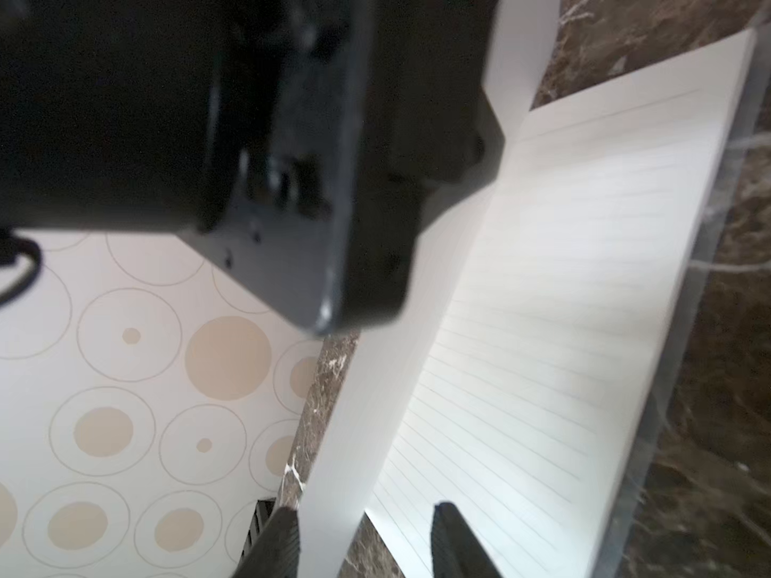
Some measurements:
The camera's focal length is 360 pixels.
How far must I translate sideways so my jaws align with the large notebook (millimeters)? From here, 69 mm right.
For this image, determine the depth of the large notebook. (in millimeters) Maybe 168 mm.
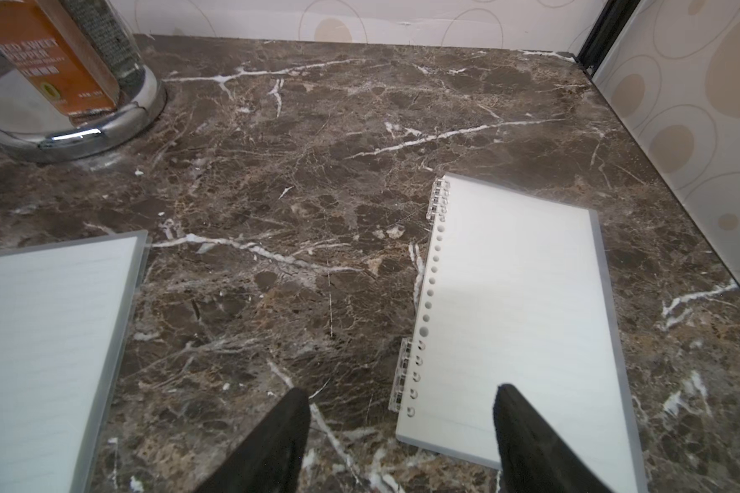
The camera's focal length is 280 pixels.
How far must I translate sideways so my jaws align with the small notebook at (516, 313) (millimeters)? From here, 88 mm right.
For this image, determine the depth of the small notebook at (516, 313). (in millimeters) Maybe 217 mm.
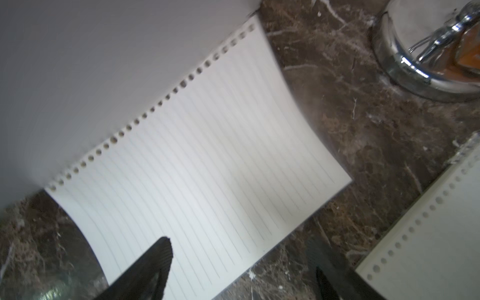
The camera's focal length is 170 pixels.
How far must I translate sideways so my jaws align with the small notebook at (217, 171) (millimeters)? From here, 24 mm left.
For this image, determine the depth of the small notebook at (217, 171). (in millimeters) Maybe 184 mm.
